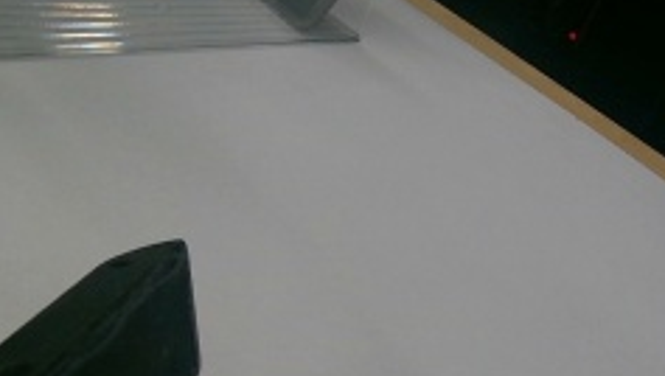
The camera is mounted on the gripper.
Find the distance between point 629,332 and the camera.
[A] 563 mm
[B] 259 mm
B
Find the distance between the tray located at 110,9 and the camera.
[A] 223 mm
[B] 354 mm
[C] 895 mm
[D] 563 mm
B
Find the distance between point 366,346 and the camera.
[A] 135 mm
[B] 214 mm
B
Find the distance between point 279,340 and the camera.
[A] 718 mm
[B] 474 mm
[C] 312 mm
[D] 206 mm
D
Find the distance between point 49,144 and the camera.
[A] 254 mm
[B] 370 mm
[C] 120 mm
[D] 174 mm
A
